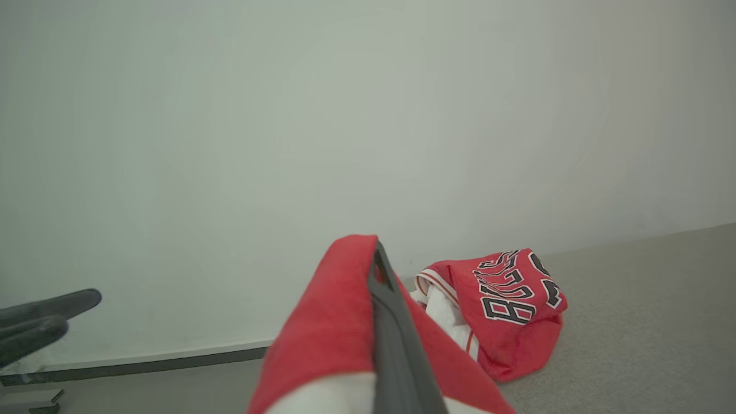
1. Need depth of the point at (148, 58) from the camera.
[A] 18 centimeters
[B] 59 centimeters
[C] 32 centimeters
B
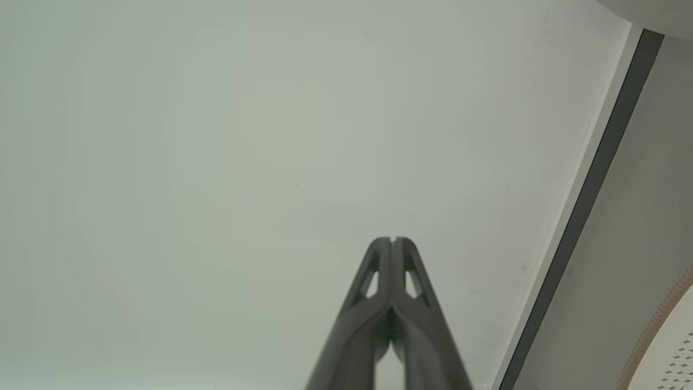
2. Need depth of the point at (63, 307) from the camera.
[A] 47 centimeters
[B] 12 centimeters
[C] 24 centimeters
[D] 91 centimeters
D
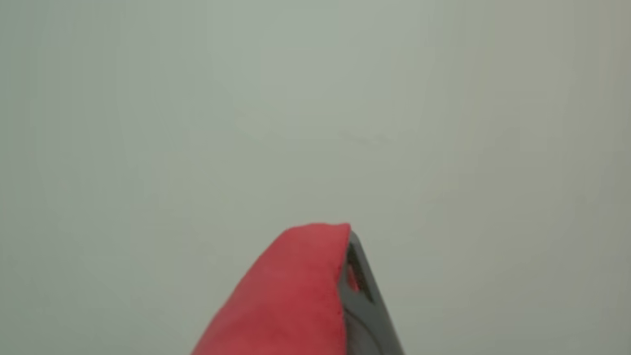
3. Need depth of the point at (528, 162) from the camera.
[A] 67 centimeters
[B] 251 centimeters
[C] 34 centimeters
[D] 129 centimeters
A
